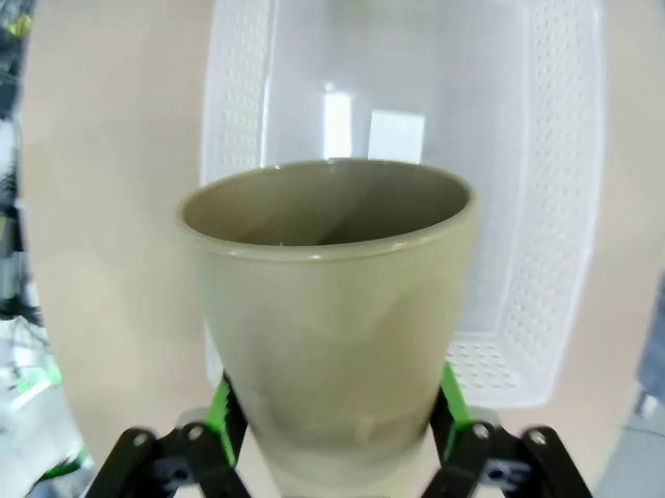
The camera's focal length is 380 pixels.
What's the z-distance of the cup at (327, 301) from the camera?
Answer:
69mm, roughly.
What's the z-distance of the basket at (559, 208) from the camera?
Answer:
207mm, roughly.
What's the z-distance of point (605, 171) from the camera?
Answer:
232mm, roughly.
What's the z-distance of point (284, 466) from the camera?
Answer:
110mm, roughly.
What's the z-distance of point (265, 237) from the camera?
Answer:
127mm, roughly.
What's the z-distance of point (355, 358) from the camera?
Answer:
77mm, roughly.
